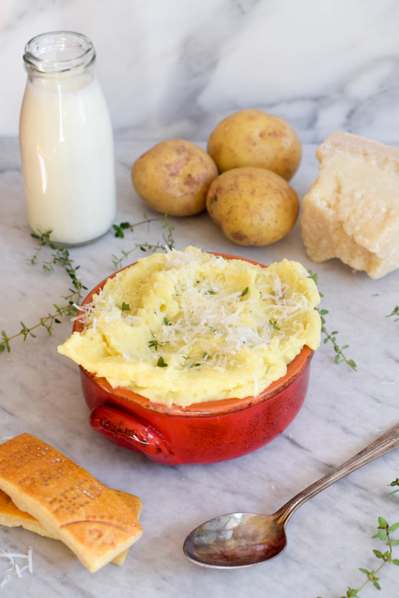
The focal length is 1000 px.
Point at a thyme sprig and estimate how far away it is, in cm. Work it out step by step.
Position in the image: (332, 334)
Opposite edges: (308, 271), (354, 370)
Size in the image = √((354 - 308)² + (370 - 271)²) = 109 px
Physical size ≈ 7.1 cm
Depth = focal length × physical size / size in the image = 1000 × 7.1 / 109 = 65.1 cm
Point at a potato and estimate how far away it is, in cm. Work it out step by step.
Position in the image: (255, 143)
Opposite edges: (210, 136), (301, 150)
Size in the image = √((301 - 210)² + (150 - 136)²) = 92 px
Physical size ≈ 6.9 cm
Depth = focal length × physical size / size in the image = 1000 × 6.9 / 92 = 75.0 cm
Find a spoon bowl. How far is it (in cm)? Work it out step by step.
Position in the image: (235, 540)
Opposite edges: (184, 548), (284, 532)
Size in the image = √((284 - 184)² + (548 - 532)²) = 101 px
Physical size ≈ 5.4 cm
Depth = focal length × physical size / size in the image = 1000 × 5.4 / 101 = 53.5 cm
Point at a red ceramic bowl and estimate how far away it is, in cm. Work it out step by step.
Position in the image: (195, 419)
Opposite edges: (91, 419), (297, 412)
Size in the image = √((297 - 91)² + (419 - 412)²) = 206 px
Physical size ≈ 11.3 cm
Depth = focal length × physical size / size in the image = 1000 × 11.3 / 206 = 54.9 cm
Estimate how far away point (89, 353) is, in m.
0.547
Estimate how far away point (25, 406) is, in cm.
61.2
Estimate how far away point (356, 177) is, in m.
0.707
